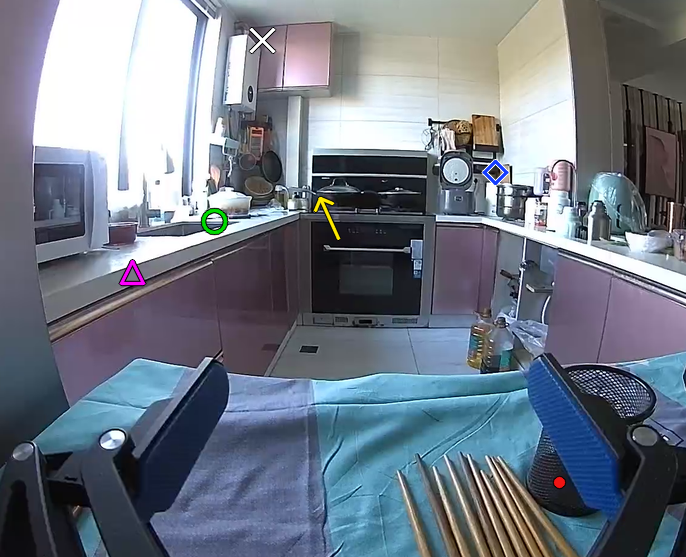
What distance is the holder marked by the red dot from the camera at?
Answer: 0.21 meters
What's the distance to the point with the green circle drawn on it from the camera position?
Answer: 1.70 meters
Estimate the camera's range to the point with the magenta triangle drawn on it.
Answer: 0.67 meters
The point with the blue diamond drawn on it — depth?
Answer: 2.71 meters
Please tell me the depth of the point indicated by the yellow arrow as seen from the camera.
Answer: 2.62 meters
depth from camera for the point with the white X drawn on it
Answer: 2.42 meters
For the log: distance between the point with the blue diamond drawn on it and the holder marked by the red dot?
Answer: 2.89 meters
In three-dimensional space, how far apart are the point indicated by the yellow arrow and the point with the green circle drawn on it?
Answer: 1.07 meters
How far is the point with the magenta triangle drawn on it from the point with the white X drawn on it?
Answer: 2.53 meters
